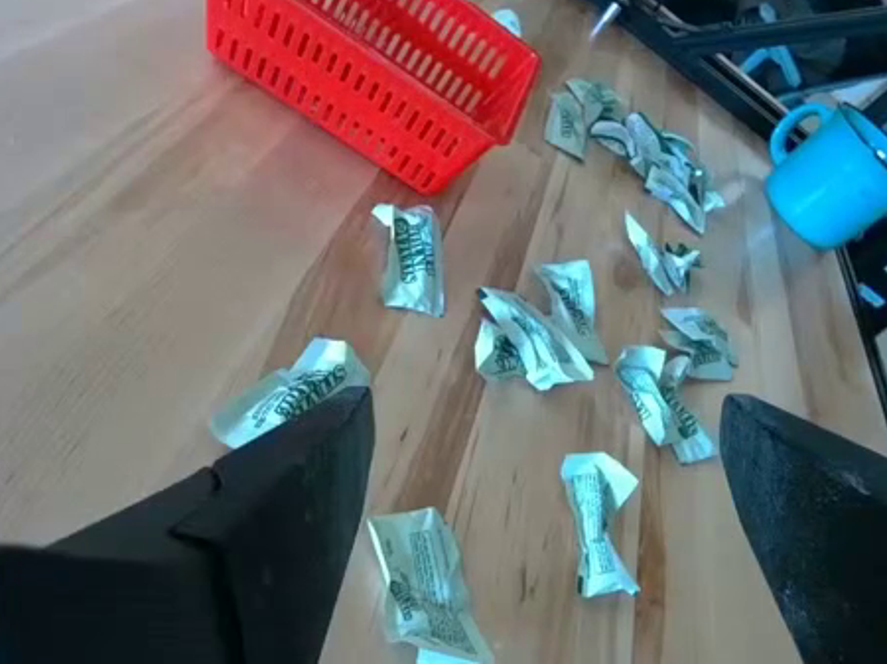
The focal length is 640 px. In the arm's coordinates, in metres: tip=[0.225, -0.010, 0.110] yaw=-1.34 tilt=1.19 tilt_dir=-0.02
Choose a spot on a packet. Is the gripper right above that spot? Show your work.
Packet: pixel (412, 292)
Where the gripper would land: (312, 634)
Error right in the picture ≈ 0.012 m
Error up in the picture ≈ 0.142 m
Picture right, in the arm's axes = (cos(yaw), sin(yaw)) = (cos(-1.34), sin(-1.34)) = (0.229, -0.973)
Picture up, in the arm's axes = (-sin(yaw), cos(yaw)) = (0.973, 0.229)
Move = error right · picture right + error up · picture up = 0.012 · (0.229, -0.973) + 0.142 · (0.973, 0.229) = (0.141, 0.021) m
Target = tip + move = (0.225, -0.010) + (0.141, 0.021) = (0.366, 0.011) m
Distance to move = √(0.141² + 0.021²) = 0.143 m
Lined up (within 0.02 m)? 0.143 ≥ 0.02, so no
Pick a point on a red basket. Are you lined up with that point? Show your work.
Red basket: pixel (351, 50)
Where the gripper would land: (312, 634)
Error right in the picture ≈ -0.051 m (as if seen from straight overhead; perspective puts the point's pixel right of the landing spot)
Error up in the picture ≈ 0.210 m
Picture right, in the arm's axes = (cos(yaw), sin(yaw)) = (cos(-1.34), sin(-1.34)) = (0.229, -0.973)
Picture up, in the arm's axes = (-sin(yaw), cos(yaw)) = (0.973, 0.229)
Move = error right · picture right + error up · picture up = -0.051 · (0.229, -0.973) + 0.210 · (0.973, 0.229) = (0.193, 0.098) m
Target = tip + move = (0.225, -0.010) + (0.193, 0.098) = (0.418, 0.088) m
Distance to move = √(0.193² + 0.098²) = 0.216 m
Lined up (within 0.02 m)? 0.216 ≥ 0.02, so no
